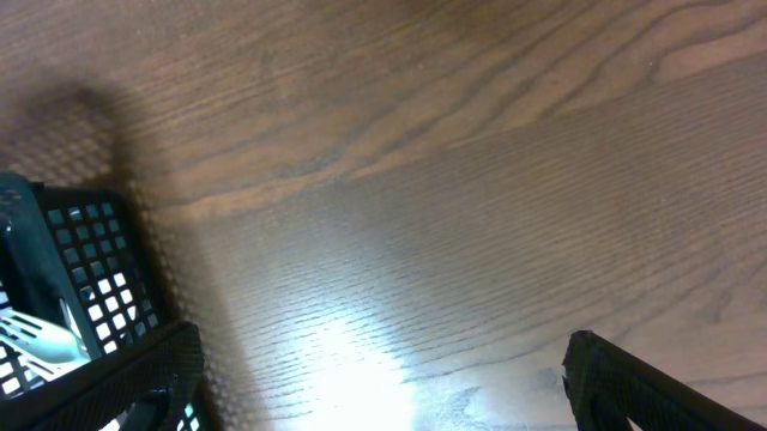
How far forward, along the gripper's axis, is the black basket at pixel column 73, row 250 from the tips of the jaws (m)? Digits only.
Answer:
0.124
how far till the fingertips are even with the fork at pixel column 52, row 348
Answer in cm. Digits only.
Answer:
14.2
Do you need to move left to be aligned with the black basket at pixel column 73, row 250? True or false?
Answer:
true
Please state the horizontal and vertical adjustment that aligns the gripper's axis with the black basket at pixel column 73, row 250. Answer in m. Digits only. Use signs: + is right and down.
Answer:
-0.181, 0.043
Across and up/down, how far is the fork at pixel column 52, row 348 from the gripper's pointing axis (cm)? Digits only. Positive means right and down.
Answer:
-24.1, 13.6
